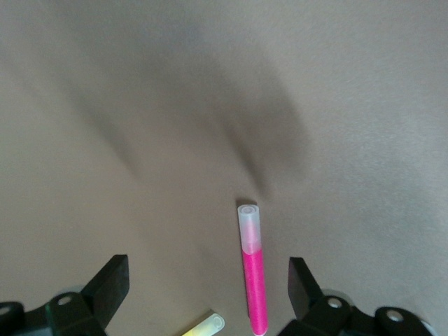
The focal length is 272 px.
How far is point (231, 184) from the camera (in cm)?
20.0
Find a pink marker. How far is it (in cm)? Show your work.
Position in the image: (253, 270)
Opposite edges: (243, 270), (263, 269)
Size in pixels = sqrt((263 - 243)**2 + (270 - 269)**2) = 20 px
Real size ~ 1.6 cm
Distance = focal length * real size / size in pixels = 272 * 1.6 / 20 = 21.8 cm
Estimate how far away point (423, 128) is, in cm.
15.6
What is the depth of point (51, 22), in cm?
18.0
